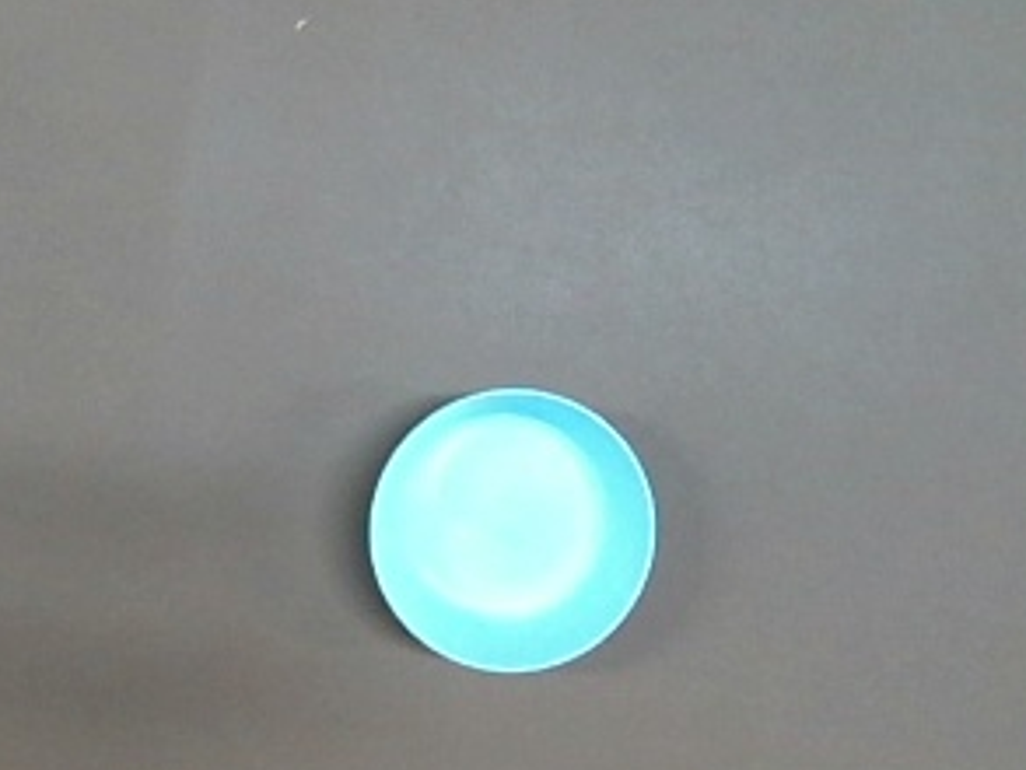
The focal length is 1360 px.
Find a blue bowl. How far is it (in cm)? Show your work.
Location: (513, 526)
Edges: (365, 532), (656, 532)
Size in the image = 656 - 365 = 291 px
True size ≈ 12.5 cm
Depth = focal length · true size / size in the image = 1360 · 12.5 / 291 = 58.4 cm
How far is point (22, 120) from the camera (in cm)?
59.4
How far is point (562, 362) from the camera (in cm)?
60.6
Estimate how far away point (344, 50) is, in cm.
58.9
